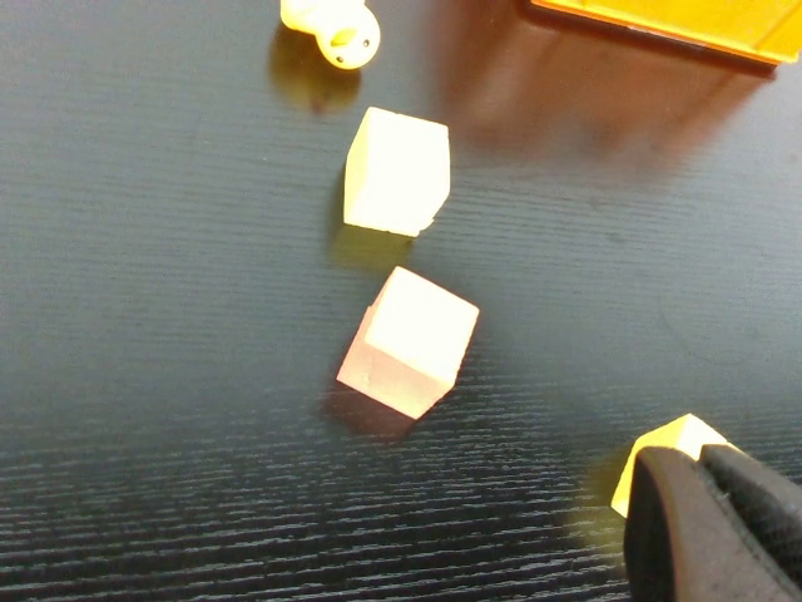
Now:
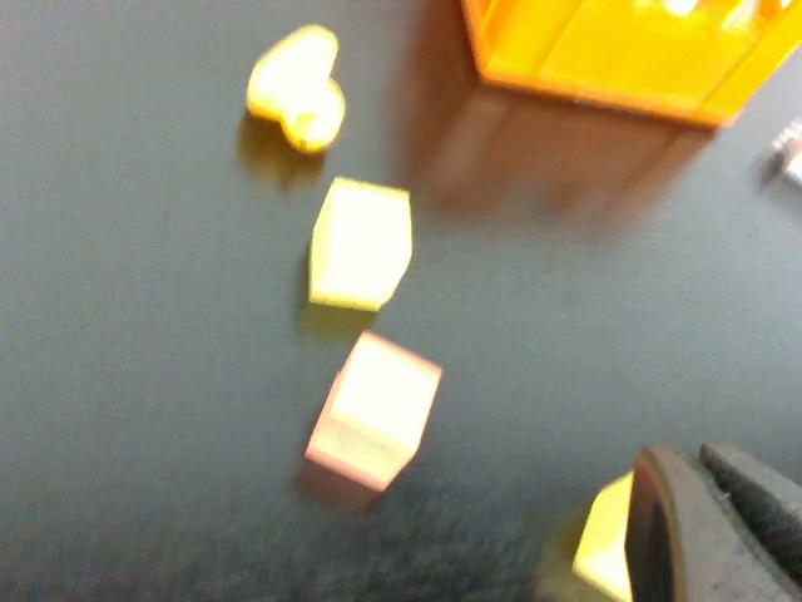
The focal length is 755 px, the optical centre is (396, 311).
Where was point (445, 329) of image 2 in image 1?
[483, 262]
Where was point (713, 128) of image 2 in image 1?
[773, 67]
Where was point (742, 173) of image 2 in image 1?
[799, 119]
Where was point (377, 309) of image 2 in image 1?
[415, 235]
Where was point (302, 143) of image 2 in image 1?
[339, 60]
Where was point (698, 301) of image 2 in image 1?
[750, 248]
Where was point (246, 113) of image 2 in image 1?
[279, 27]
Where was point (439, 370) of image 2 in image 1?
[477, 307]
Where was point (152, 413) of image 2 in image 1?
[177, 329]
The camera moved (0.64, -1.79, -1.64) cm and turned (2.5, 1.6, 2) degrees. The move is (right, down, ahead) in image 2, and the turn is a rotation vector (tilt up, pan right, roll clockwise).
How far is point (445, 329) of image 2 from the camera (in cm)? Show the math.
Same point in image 1: (483, 262)
Lens distortion: small
With the camera's turn undone = (483, 262) rotated by (-2.5, -1.6, -2) degrees = (460, 292)
Shift in y = 292 - 329 = -37 px
Pixels from centre = 292 - 311 = -19 px
Depth = (focal length * move down - pixels from centre * move ahead) / shift = (755 * (-1.79) - (-19) * (-1.64)) / (-37) = (-1351.45 - 31.16) / (-37) = -1382.61 / (-37) = 37.4 cm
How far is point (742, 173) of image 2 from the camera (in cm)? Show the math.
Same point in image 1: (799, 119)
Lens distortion: small
With the camera's turn undone = (799, 119) rotated by (-2.5, -1.6, -2) degrees = (762, 143)
Shift in y = 143 - 173 = -30 px
Pixels from centre = 143 - 311 = -168 px
Depth = (focal length * move down - pixels from centre * move ahead) / shift = (755 * (-1.79) - (-168) * (-1.64)) / (-30) = (-1351.45 - 275.52) / (-30) = -1626.97 / (-30) = 54.2 cm
